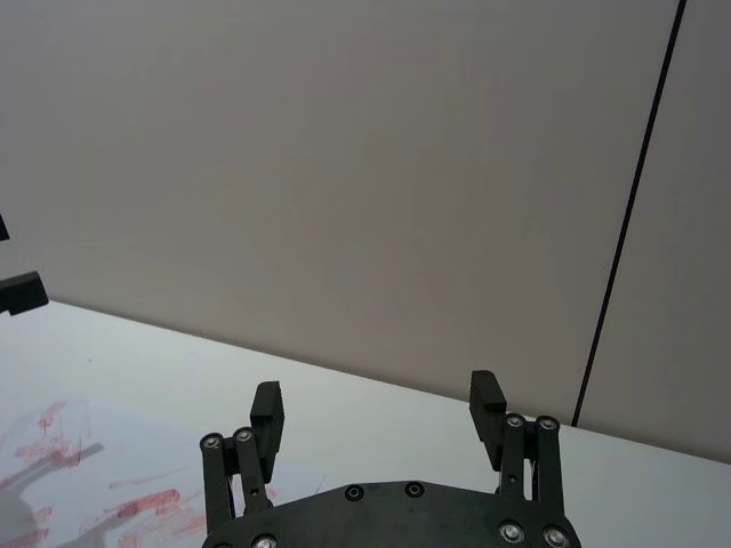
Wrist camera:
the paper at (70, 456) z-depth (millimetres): 378
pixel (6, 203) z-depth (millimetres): 609
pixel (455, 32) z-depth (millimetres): 391
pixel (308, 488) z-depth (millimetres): 362
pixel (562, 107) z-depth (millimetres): 385
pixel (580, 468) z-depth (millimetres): 395
